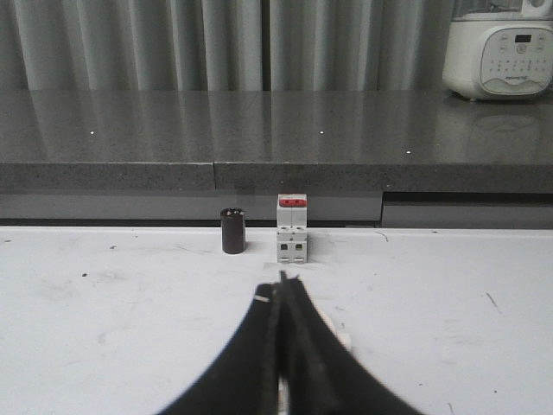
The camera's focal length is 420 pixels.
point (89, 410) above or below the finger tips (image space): below
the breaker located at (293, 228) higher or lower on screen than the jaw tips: higher
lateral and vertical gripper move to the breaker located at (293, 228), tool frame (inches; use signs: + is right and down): 1, 5
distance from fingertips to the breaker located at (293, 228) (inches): 15
